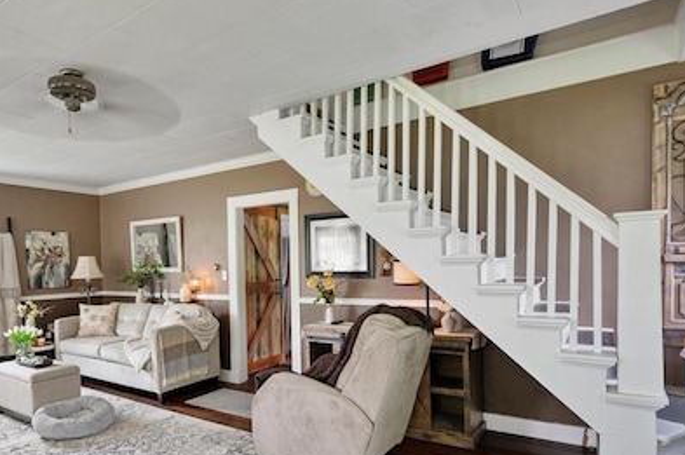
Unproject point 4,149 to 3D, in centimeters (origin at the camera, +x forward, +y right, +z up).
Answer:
(404, -342, 79)

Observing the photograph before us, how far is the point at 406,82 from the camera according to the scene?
127 inches

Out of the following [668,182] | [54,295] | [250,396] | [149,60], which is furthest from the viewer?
[54,295]

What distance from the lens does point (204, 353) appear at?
4.64 m

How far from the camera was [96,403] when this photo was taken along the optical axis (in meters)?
3.33

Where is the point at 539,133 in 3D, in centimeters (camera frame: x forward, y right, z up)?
(370, 143, 68)

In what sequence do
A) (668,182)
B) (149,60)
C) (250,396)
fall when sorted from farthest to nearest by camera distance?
(250,396) → (668,182) → (149,60)

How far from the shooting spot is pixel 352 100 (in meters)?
3.56

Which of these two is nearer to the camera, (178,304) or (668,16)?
(668,16)

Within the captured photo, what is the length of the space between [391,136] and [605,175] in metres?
1.57

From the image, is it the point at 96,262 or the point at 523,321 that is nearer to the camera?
the point at 523,321

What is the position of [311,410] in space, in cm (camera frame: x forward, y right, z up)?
(258, -21, -113)

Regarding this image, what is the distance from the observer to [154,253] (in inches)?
222

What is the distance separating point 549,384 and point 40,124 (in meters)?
4.21

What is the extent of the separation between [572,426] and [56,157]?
17.8ft

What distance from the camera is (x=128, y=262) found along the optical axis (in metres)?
5.95

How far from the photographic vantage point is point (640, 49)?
11.3ft

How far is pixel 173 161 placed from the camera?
4.99 m

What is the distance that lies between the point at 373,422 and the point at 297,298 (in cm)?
226

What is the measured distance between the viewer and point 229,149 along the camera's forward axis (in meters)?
4.65

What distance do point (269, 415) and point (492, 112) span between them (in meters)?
2.91

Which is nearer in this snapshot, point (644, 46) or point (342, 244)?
point (644, 46)

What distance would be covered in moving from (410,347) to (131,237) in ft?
15.6
